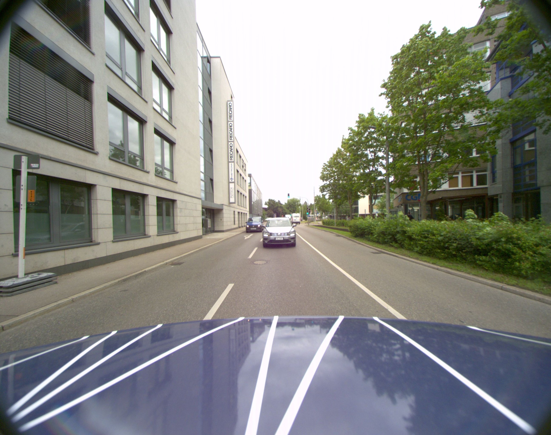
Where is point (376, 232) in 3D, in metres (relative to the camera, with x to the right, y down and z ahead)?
(5.29, 0.69, 10.21)

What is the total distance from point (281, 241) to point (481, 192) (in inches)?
946

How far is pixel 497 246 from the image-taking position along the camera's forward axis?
4.72 meters

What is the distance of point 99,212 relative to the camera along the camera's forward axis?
6736mm

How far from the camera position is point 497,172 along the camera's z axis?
14926mm

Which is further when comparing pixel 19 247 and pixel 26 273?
pixel 26 273

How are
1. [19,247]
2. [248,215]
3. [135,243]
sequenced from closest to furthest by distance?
[19,247], [135,243], [248,215]

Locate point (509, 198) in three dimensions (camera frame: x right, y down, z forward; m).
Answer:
(21.40, -1.95, 17.76)

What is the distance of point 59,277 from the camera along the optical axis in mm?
5455

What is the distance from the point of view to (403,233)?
8.35 m

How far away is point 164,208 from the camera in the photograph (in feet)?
35.9

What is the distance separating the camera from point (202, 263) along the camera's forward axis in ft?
25.4

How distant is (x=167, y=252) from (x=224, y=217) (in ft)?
42.7

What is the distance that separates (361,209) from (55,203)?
198 ft

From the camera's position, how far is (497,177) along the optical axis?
14.9 metres

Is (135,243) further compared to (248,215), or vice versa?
(248,215)

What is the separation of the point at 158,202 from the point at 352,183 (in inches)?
991

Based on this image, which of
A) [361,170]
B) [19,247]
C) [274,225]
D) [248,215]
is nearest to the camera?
[19,247]

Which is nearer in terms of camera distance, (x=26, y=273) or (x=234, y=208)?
(x=26, y=273)

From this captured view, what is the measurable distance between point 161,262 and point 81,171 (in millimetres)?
3942

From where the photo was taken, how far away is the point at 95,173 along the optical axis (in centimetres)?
665

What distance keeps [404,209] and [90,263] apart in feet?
91.7

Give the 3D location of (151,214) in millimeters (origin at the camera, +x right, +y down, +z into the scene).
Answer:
(-6177, -235, 9521)
